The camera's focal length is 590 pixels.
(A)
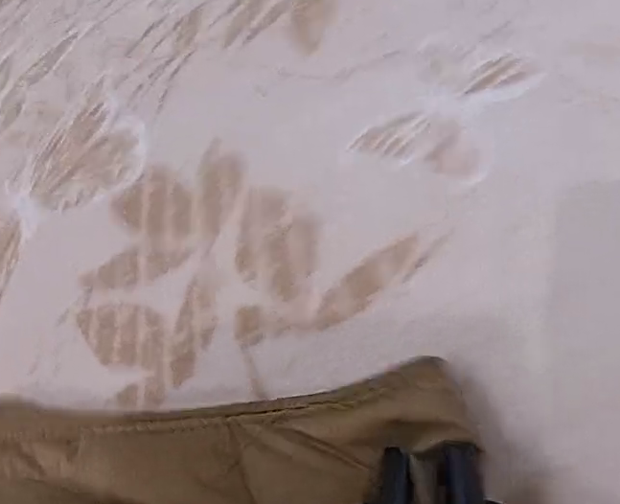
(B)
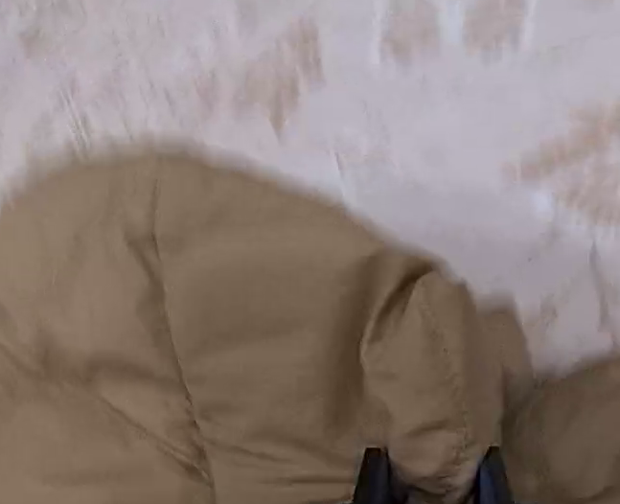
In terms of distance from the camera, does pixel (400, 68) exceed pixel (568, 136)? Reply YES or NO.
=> YES.
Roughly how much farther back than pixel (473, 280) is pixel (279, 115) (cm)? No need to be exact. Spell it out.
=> Thirteen centimetres.
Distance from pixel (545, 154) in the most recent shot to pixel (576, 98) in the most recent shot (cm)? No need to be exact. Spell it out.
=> Five centimetres.
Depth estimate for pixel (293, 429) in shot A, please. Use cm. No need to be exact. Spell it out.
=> Fourteen centimetres.
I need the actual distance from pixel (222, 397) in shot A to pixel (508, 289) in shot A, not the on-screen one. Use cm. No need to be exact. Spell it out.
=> Eight centimetres.
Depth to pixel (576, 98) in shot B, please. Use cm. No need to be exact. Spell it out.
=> Thirty-one centimetres.
